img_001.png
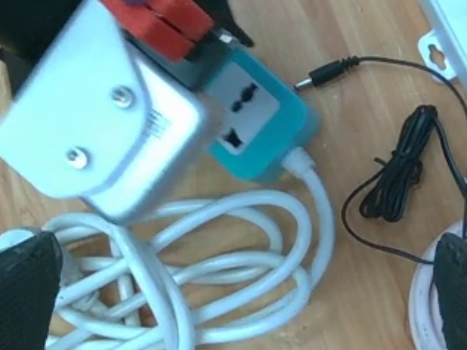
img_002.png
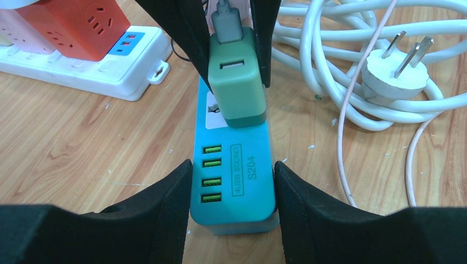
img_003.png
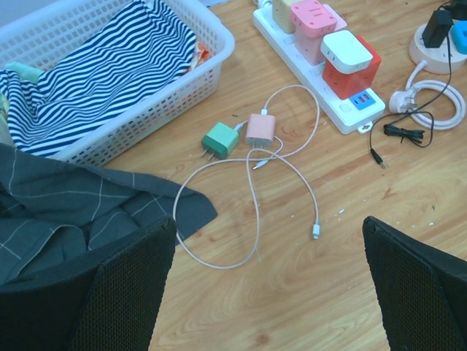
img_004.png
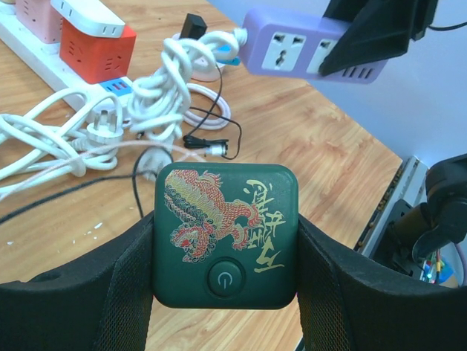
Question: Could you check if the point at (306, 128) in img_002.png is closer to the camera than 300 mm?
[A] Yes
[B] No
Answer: A

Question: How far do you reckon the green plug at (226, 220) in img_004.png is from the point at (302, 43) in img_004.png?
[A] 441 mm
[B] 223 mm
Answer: B

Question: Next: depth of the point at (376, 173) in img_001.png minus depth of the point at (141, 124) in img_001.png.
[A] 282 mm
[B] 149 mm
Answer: B

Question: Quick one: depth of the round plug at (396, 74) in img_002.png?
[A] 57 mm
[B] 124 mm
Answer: B

